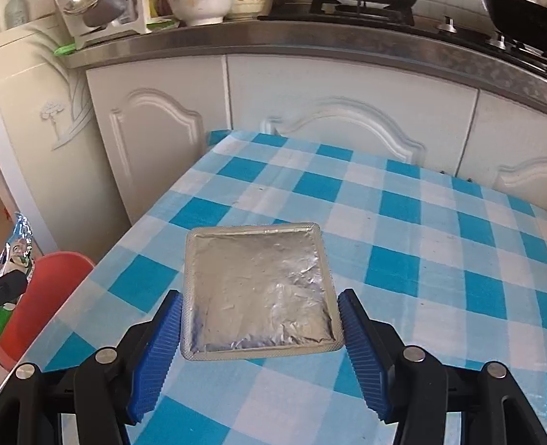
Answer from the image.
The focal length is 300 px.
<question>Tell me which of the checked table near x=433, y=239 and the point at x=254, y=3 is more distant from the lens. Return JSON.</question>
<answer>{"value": "point at x=254, y=3"}</answer>
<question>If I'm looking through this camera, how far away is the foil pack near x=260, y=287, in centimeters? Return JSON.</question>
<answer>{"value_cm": 11.9}</answer>
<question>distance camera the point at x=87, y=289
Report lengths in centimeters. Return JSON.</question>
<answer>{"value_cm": 25.8}</answer>
